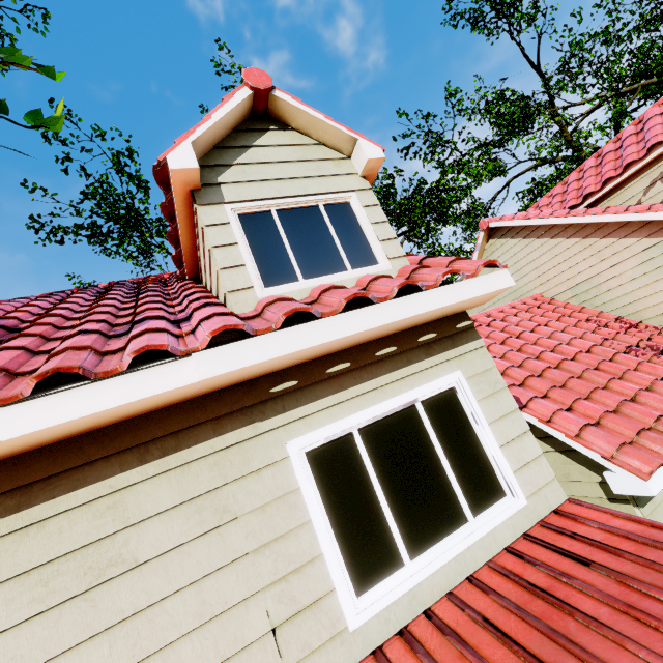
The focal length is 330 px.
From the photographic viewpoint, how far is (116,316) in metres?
3.54

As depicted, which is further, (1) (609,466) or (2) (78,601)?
(1) (609,466)

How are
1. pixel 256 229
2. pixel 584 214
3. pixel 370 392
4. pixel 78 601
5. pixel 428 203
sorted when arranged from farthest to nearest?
pixel 428 203 > pixel 584 214 > pixel 256 229 > pixel 370 392 > pixel 78 601

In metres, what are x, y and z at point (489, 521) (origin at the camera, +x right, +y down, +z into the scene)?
(1.44, 1.73, 3.03)

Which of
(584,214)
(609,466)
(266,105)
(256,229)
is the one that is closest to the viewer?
(256,229)

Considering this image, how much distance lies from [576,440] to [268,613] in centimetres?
493

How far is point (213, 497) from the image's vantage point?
8.06 ft

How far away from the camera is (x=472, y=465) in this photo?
3250 millimetres

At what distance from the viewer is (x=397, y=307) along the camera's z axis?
2.99 m

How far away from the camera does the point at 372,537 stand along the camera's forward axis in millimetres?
2734

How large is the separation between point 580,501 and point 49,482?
450 cm

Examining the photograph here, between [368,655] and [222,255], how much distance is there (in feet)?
11.2

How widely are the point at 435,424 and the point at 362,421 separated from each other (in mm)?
809

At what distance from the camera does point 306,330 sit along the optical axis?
2633 mm

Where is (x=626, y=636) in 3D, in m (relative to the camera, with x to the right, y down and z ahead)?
(1.75, 1.81, 1.97)

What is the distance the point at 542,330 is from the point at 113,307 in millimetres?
8712

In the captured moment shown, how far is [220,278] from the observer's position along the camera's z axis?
312cm

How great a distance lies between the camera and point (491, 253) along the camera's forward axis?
11.4 meters

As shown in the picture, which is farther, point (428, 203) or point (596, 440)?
point (428, 203)

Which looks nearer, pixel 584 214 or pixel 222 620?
pixel 222 620

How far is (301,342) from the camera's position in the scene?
8.48ft

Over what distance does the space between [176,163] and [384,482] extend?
11.4 feet

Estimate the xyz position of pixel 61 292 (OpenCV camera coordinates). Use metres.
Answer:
(-4.78, -0.69, 5.88)
